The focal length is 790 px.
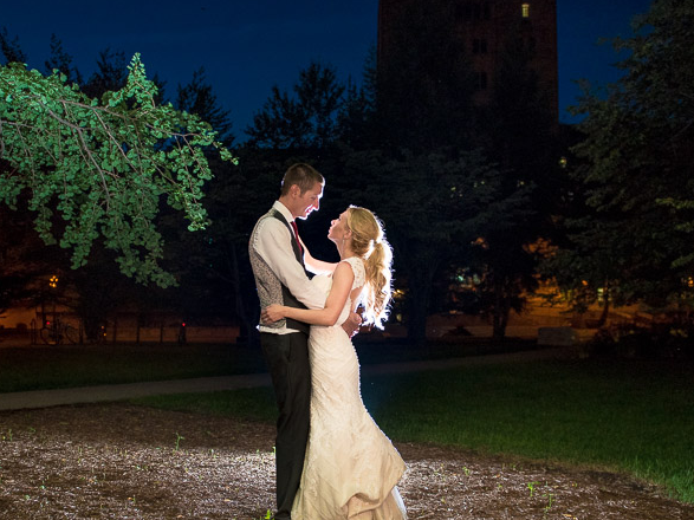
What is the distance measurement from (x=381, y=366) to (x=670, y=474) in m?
11.1

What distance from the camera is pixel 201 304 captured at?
113 feet

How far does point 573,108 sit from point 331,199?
11756mm

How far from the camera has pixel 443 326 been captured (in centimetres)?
4530

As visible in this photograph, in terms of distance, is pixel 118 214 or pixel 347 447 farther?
pixel 118 214

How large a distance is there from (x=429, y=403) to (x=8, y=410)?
594 cm

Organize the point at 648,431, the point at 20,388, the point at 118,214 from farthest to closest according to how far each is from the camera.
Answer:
the point at 20,388
the point at 648,431
the point at 118,214

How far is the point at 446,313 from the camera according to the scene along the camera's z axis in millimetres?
43346

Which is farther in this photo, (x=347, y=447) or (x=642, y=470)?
(x=642, y=470)

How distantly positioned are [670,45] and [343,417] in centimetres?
1444

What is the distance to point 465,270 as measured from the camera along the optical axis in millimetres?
34815

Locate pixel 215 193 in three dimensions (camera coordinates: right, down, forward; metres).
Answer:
(-4.15, -2.11, 24.92)

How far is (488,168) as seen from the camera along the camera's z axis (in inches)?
1187

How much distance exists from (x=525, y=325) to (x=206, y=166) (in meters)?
45.3

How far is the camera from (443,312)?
40141mm

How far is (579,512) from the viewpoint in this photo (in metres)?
5.69

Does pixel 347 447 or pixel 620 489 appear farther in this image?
pixel 620 489

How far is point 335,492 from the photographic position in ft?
15.3

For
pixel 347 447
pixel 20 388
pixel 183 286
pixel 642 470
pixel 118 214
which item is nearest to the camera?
pixel 347 447

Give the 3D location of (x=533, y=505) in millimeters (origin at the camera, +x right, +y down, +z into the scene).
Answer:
(1373, 1807, 5851)

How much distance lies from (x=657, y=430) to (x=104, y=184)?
748cm

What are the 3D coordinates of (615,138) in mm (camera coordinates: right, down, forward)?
(5740, -2592, 17256)

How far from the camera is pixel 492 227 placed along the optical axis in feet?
94.9
